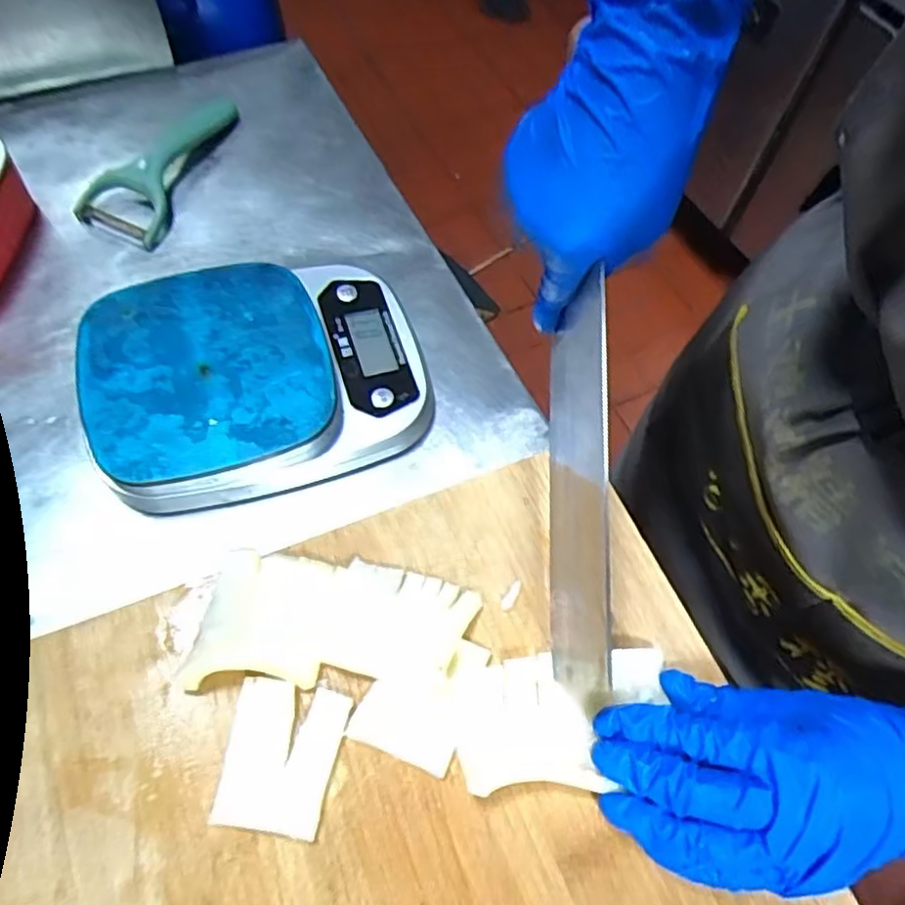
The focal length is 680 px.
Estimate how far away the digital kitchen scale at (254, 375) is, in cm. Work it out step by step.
Endpoints: (76, 388), (433, 390)
True span ≈ 21.0 cm
Apparent span = √((433 - 76)² + (390 - 388)²) = 357 px
Depth = focal length × true span / apparent span = 680 × 21.0 / 357 = 40.0 cm
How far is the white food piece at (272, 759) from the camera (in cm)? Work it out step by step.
Endpoints: (287, 682), (251, 830)
True span ≈ 6.8 cm
Apparent span = √((287 - 251)² + (830 - 682)²) = 152 px
Depth = focal length × true span / apparent span = 680 × 6.8 / 152 = 30.4 cm
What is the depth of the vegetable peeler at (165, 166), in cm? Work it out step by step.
Endpoints: (223, 99), (133, 242)
True span ≈ 12.2 cm
Apparent span = √((223 - 133)² + (242 - 99)²) = 169 px
Depth = focal length × true span / apparent span = 680 × 12.2 / 169 = 49.1 cm
